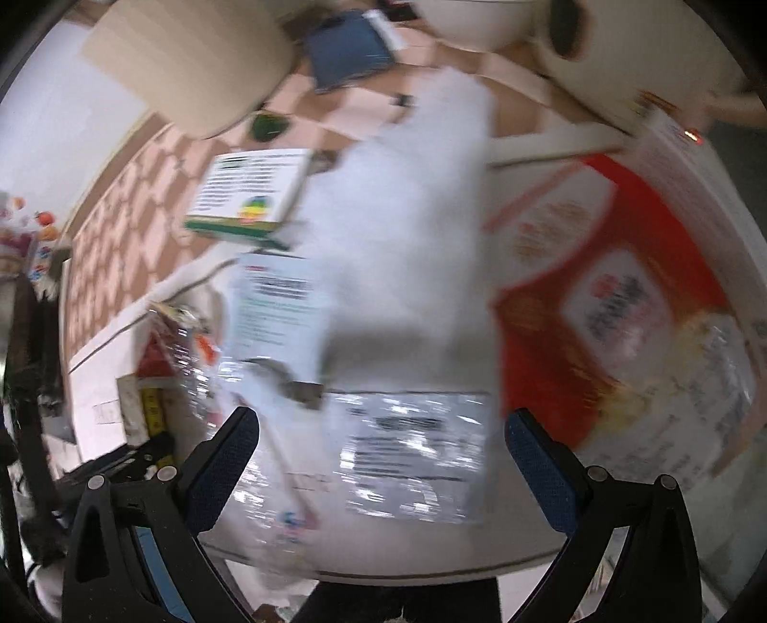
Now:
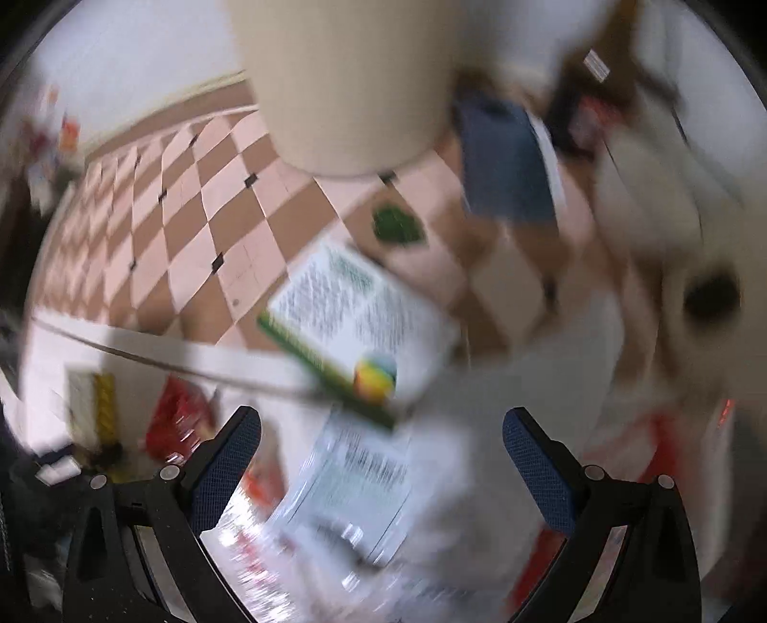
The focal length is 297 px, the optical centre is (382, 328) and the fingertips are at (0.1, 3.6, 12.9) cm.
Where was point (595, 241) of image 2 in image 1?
[439, 51]
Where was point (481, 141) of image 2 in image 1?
[320, 43]
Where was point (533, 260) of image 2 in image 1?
[381, 92]
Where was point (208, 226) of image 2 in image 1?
[159, 208]
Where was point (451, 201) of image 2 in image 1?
[306, 92]
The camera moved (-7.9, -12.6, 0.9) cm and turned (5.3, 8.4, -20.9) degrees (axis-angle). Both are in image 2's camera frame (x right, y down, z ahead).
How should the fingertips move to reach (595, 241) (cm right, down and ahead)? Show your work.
Same point in image 1: (439, 51)
Lens distortion: significant, but it mostly cancels in the depth
Without the rotation = (439, 51) rotated by (-5.3, -8.4, 20.9) degrees = (473, 133)
Shift in x = 473 - 595 = -122 px
Pixels from centre = 473 - 382 = 91 px
Depth = (focal length * move right - pixels from centre * move ahead) / shift = (297 * (-7.9) - 91 * 0.9) / (-122) = (-2346.3 - 81.9) / (-122) = -2428.2 / (-122) = 19.9 cm
Right of the camera ~ 18.3 cm
Down from the camera ~ -7.5 cm
From the fingertips = (right, down, depth) - fingertips = (18.3, -7.5, 19.9) - (0.1, 3.6, 12.9) = (18.2, -11.1, 7.0) cm
Between the fingers? no
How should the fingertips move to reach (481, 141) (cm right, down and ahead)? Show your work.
Same point in image 1: (320, 43)
Lens distortion: significant, but it mostly cancels in the depth
Without the rotation = (320, 43) rotated by (-5.3, -8.4, 20.9) degrees = (377, 77)
Shift in x = 377 - 481 = -104 px
Pixels from centre = 377 - 382 = -5 px
Depth = (focal length * move right - pixels from centre * move ahead) / shift = (297 * (-7.9) - (-5) * 0.9) / (-104) = (-2346.3 - (-4.5)) / (-104) = -2341.8 / (-104) = 22.5 cm
Right of the camera ~ 9.2 cm
Down from the camera ~ -17.4 cm
From the fingertips = (right, down, depth) - fingertips = (9.2, -17.4, 22.5) - (0.1, 3.6, 12.9) = (9.1, -21.0, 9.6) cm
Between the fingers? no
